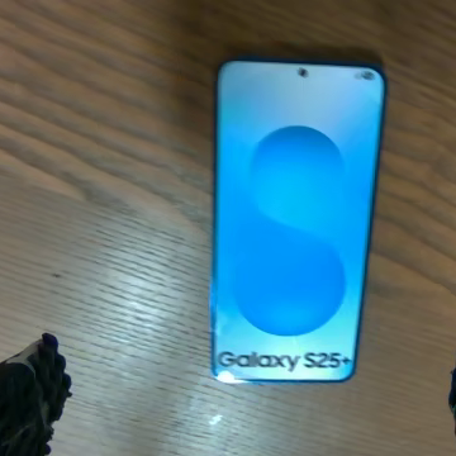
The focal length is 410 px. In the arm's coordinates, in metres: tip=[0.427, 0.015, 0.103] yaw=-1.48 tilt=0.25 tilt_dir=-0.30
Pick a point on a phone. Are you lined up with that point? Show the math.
Phone: at (299, 108)
Spot straight below the gripper: (238, 251)
Error right in the image ≈ 0.026 m
Error up in the image ≈ 0.066 m
Image right, in the arm's axes = (cos(yaw), sin(yaw)) = (cos(-1.48), sin(-1.48)) = (0.091, -0.996)
Image up, in the arm's axes = (-sin(yaw), cos(yaw)) = (0.996, 0.091)
Move = error right · image right + error up · image up = 0.026 · (0.091, -0.996) + 0.066 · (0.996, 0.091) = (0.068, -0.020) m
Goal = tip + move = (0.427, 0.015) + (0.068, -0.020) = (0.495, -0.005) m
Length of the move = √(0.068² + (-0.020)²) = 0.071 m
Lined up (within 0.02 m)? 0.071 ≥ 0.02, so no
